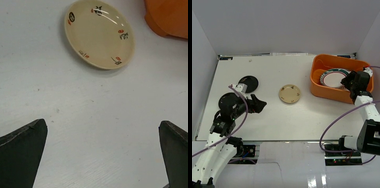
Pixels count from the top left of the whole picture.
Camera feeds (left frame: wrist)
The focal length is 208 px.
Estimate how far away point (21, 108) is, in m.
0.31
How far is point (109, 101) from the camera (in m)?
0.39
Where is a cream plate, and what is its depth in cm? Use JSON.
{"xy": [99, 34], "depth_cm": 41.3}
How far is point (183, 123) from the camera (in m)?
0.47
